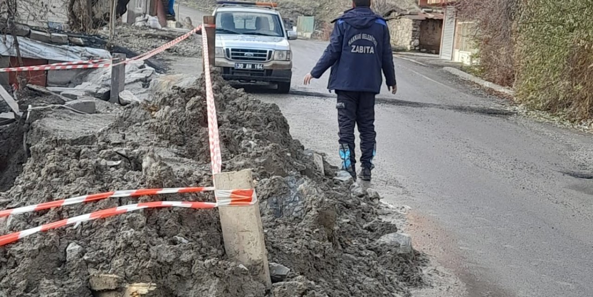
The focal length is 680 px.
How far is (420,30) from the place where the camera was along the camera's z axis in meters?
42.9

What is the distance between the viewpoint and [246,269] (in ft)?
11.7

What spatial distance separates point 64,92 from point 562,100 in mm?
11064

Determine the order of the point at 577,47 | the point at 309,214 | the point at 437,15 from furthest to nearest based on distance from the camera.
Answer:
the point at 437,15 > the point at 577,47 > the point at 309,214

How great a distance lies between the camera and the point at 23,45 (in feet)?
39.0

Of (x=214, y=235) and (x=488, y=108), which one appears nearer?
(x=214, y=235)

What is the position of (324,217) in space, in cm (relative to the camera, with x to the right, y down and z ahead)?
(20, 49, 480)

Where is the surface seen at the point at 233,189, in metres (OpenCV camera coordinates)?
(-0.34, 0.22, 3.61)

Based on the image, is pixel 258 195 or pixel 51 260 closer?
pixel 51 260

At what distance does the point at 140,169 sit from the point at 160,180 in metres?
1.05

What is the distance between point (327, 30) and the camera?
5491 cm

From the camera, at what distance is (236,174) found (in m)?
3.60

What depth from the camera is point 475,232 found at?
20.4 feet

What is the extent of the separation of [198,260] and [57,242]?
718 millimetres

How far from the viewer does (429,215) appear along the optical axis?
21.8ft

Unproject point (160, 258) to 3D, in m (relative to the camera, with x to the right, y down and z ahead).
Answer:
(-0.68, 0.55, 3.39)

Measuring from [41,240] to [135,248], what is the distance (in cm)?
46

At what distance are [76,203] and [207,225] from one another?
73cm

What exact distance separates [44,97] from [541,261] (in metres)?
6.30

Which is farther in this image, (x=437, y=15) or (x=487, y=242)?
(x=437, y=15)

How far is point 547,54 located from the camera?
51.7ft

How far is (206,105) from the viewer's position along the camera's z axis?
6625 millimetres

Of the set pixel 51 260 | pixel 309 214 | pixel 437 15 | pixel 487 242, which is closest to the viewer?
pixel 51 260
